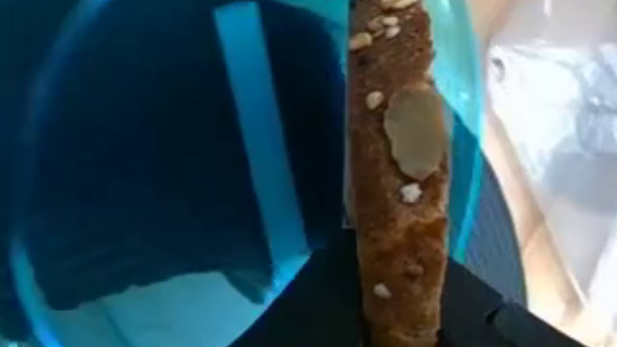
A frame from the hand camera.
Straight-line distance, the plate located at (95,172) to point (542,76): 20.4 cm.
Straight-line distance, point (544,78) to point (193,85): 18.0 cm.
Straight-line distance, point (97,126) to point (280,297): 6.7 cm.
